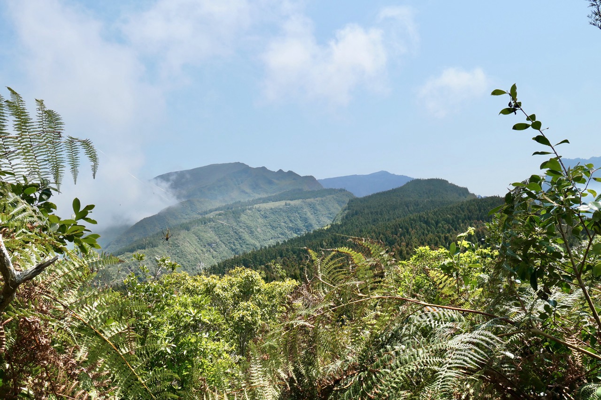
The true width of the thin branch seen at column 422, row 304 is 1 cm.
